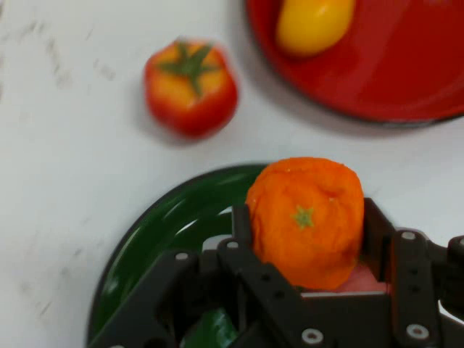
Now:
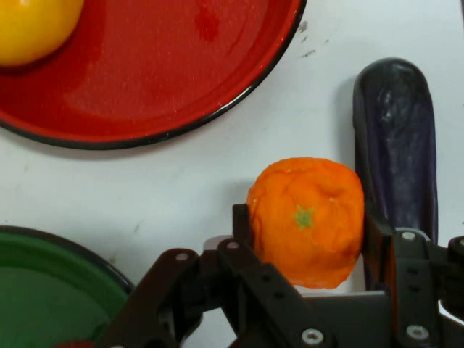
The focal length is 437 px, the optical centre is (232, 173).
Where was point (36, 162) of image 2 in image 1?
[299, 130]
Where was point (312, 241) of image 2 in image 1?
moved
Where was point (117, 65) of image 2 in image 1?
[369, 67]
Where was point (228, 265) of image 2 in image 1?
on the gripper
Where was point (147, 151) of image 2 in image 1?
[387, 136]
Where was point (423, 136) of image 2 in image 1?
out of view
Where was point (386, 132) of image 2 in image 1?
out of view
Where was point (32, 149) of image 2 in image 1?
[296, 121]
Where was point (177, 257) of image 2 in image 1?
on the gripper
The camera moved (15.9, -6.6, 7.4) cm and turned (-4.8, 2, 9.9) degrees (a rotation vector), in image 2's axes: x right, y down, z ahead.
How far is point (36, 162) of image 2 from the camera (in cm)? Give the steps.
In image 1: (299, 130)
Lens distortion: small
With the camera's turn undone = (299, 130) rotated by (4.8, -2, -9.9) degrees = (273, 83)
Shift in x = 273 - 36 = 237 px
Pixels from centre = 273 - 232 = 41 px
Depth = (focal length · move right - pixels from centre · move ahead) / shift = (437 · 15.9 - 41 · 7.4) / 237 = (6948.3 - 303.4) / 237 = 6644.9 / 237 = 28.0 cm
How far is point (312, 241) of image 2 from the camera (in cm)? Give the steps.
In image 1: it moved, so can't triangulate
Depth by eye ≈ 16.7 cm
